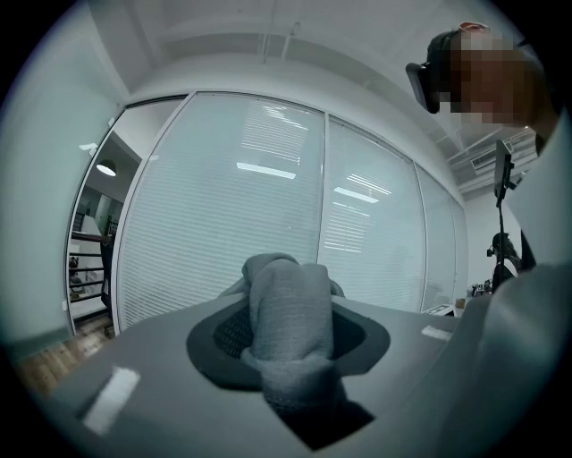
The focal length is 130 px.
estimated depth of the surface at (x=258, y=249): 63cm
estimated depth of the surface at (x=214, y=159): 66cm
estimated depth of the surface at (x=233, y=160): 69cm
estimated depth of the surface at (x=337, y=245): 72cm
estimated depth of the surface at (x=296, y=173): 75cm
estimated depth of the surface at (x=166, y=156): 60cm
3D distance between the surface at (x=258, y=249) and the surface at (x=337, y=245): 42cm
